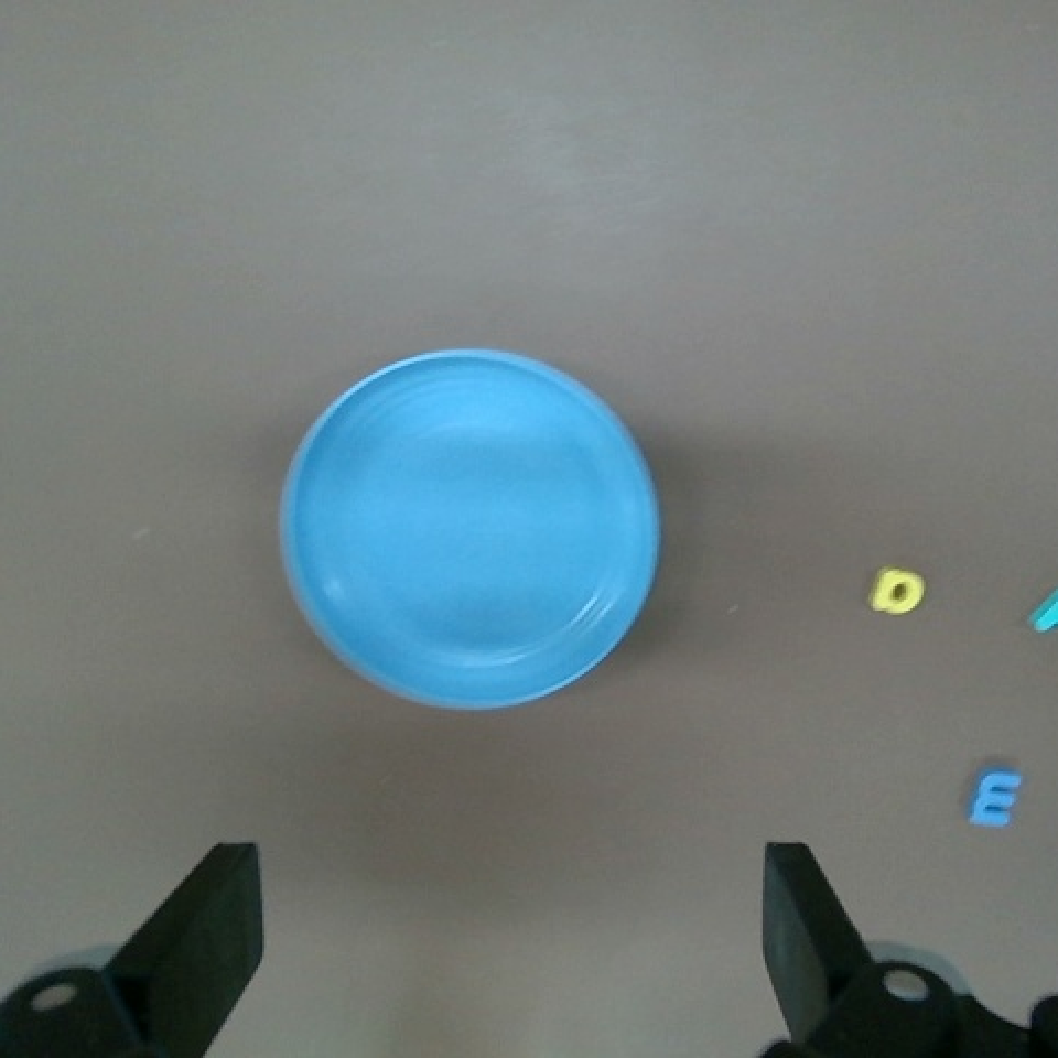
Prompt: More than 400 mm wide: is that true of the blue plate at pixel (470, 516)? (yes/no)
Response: no

